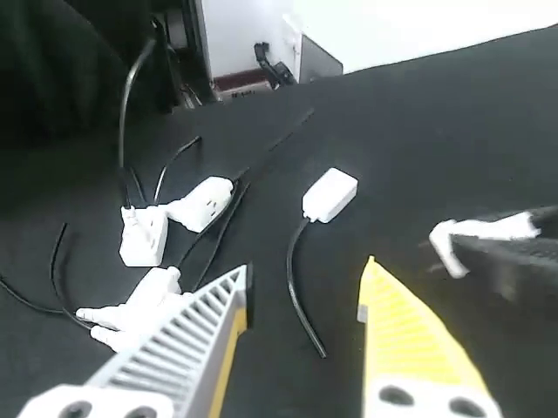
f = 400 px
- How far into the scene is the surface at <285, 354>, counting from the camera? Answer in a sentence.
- It's 10.2 inches away.
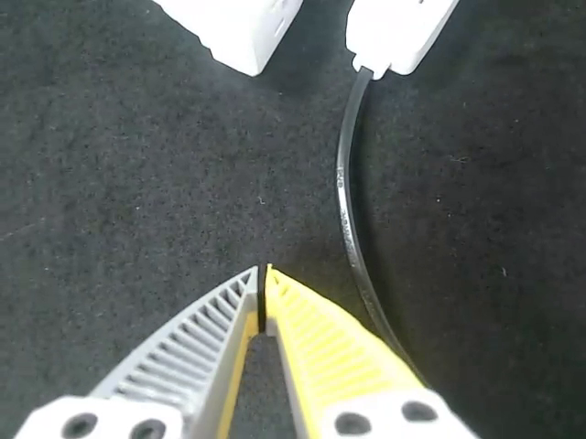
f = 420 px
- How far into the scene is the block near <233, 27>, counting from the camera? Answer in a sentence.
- It's 5.3 inches away.
